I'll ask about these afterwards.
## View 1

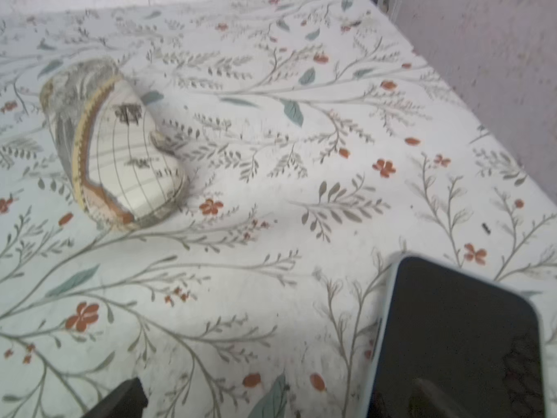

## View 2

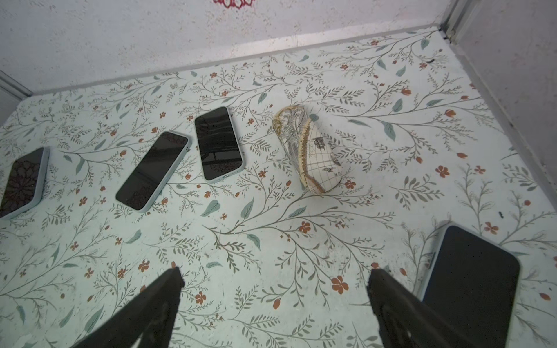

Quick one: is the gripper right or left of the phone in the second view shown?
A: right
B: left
A

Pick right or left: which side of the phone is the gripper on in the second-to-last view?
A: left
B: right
A

